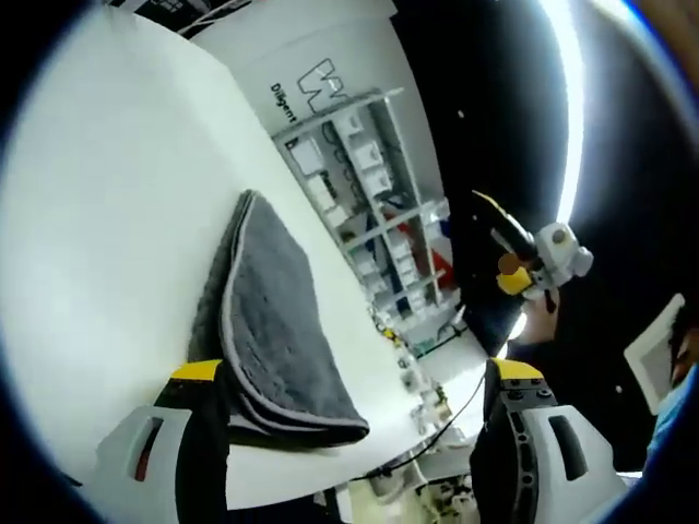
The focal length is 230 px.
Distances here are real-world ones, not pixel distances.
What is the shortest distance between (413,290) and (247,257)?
390.7 cm

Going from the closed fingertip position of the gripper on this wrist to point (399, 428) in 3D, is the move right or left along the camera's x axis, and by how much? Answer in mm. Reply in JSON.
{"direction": "right", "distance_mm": 116}

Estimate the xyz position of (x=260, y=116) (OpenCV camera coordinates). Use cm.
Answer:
(-105.1, -165.0, 209.9)

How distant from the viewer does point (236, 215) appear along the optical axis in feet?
0.88

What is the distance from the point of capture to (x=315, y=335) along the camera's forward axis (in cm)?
26.6

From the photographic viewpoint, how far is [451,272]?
16.277 feet

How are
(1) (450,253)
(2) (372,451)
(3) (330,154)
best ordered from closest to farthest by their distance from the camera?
1. (2) (372,451)
2. (3) (330,154)
3. (1) (450,253)

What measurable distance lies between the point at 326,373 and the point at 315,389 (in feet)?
0.14

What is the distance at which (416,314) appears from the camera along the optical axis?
4.87 metres

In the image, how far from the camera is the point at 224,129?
1.153 feet

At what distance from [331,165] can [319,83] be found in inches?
42.85

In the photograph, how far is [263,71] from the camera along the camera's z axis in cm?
174.4

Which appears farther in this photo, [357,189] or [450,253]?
[450,253]

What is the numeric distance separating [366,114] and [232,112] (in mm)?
2463

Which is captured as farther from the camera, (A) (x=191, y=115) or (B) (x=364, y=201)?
(B) (x=364, y=201)

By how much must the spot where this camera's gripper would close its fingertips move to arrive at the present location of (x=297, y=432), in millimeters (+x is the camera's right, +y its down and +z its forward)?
(-39, 77, 10)

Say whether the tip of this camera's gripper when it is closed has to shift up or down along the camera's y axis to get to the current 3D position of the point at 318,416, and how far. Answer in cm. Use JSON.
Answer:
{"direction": "down", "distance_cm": 7.0}

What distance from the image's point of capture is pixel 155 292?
0.10m

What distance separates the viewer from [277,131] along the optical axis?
229.6 cm

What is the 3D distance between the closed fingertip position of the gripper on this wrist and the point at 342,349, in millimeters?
320

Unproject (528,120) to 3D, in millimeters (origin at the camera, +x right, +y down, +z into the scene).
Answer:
(1698, -1372, 1443)

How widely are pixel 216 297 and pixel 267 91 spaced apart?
8.996 ft

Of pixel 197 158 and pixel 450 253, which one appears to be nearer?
pixel 197 158

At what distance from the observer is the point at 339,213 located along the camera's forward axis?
9.391 feet

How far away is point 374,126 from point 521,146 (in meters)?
1.79

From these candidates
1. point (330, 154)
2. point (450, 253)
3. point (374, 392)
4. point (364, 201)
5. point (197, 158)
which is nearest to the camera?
point (197, 158)

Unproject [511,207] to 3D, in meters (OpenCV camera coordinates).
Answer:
(2.041, -0.694, 2.426)
